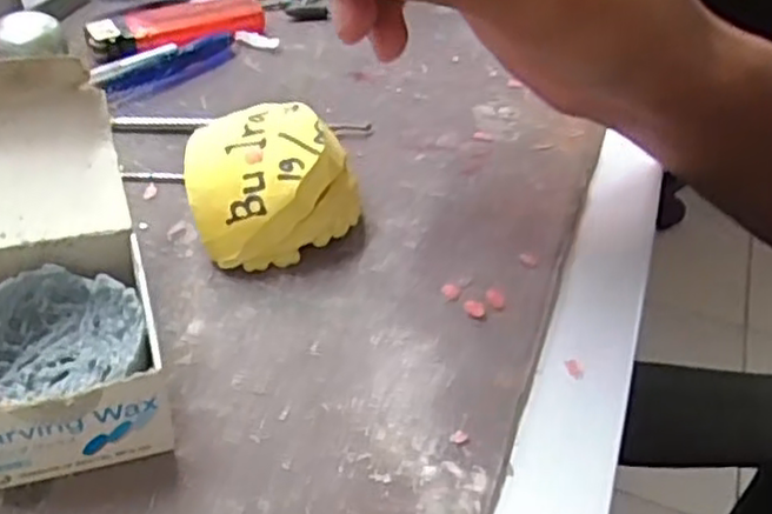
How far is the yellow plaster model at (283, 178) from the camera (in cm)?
27.4
